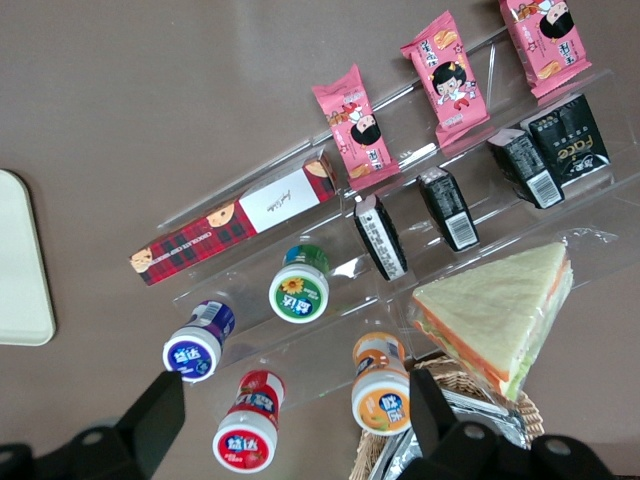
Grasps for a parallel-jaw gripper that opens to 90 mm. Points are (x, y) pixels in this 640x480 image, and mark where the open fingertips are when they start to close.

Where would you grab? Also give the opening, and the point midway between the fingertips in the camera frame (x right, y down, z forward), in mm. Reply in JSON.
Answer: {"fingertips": [[317, 121], [392, 143]], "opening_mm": 89, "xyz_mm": [35, -123, 438]}

